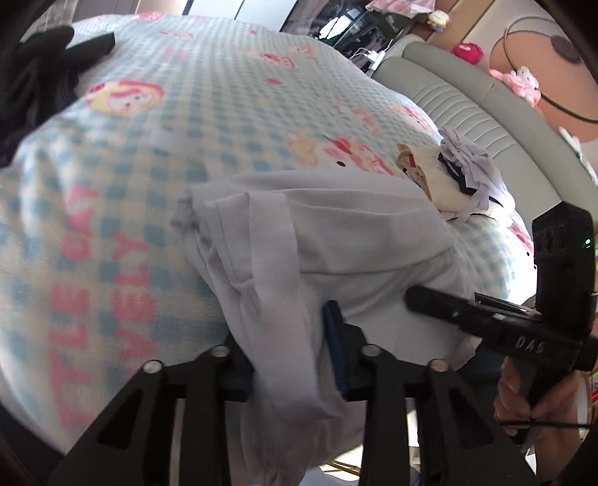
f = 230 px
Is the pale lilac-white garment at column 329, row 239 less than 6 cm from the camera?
nope
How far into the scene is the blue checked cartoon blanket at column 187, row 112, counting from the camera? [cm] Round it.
around 21 cm
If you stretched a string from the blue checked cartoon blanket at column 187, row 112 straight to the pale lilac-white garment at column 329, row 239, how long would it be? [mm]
around 218 mm
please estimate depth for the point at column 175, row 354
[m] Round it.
around 0.09 m
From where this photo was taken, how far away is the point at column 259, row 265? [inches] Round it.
around 4 in
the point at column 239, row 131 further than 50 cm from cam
nope
